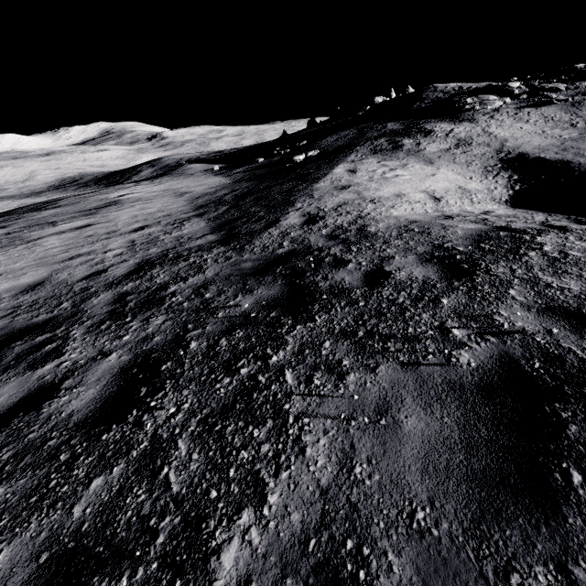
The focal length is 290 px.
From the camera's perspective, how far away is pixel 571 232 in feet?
16.4

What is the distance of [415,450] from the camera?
5.90ft

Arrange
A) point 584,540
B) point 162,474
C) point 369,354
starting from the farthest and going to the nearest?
point 369,354
point 162,474
point 584,540

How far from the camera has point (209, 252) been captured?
21.5 feet

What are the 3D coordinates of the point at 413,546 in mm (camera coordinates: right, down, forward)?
(570, 1198, 1387)

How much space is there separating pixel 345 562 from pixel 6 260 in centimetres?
1040

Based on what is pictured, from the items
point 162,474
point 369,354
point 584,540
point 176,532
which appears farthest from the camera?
point 369,354

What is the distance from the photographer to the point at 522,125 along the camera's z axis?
1728 cm

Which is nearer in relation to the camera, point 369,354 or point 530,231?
point 369,354

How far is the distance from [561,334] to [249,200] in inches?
408

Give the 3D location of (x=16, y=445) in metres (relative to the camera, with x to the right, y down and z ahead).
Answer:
(-2.24, 1.24, 2.38)

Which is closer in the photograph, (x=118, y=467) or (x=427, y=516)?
(x=427, y=516)

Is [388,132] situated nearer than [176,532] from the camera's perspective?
No

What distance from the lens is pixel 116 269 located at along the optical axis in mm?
6367

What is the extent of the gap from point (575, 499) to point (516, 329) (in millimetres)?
1530

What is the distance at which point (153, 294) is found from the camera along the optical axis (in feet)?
15.9

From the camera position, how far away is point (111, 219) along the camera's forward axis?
11508mm

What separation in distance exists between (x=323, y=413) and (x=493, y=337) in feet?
5.53

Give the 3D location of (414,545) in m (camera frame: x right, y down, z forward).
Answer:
(0.57, 1.20, 1.39)

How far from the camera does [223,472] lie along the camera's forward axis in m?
1.88

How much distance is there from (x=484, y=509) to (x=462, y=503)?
3.8 inches

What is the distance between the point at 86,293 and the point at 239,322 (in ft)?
11.7

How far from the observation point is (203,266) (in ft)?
18.8
